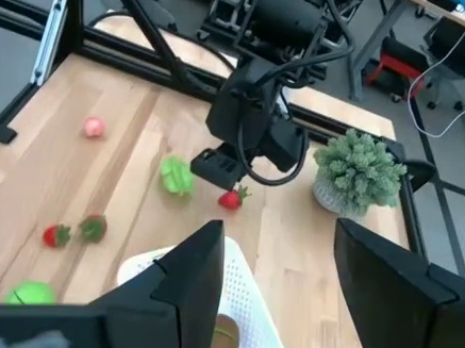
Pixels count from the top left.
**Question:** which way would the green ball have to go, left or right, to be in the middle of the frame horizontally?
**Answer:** right

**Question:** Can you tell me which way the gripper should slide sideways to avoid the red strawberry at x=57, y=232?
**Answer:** right

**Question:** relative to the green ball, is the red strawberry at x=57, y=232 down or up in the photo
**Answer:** up

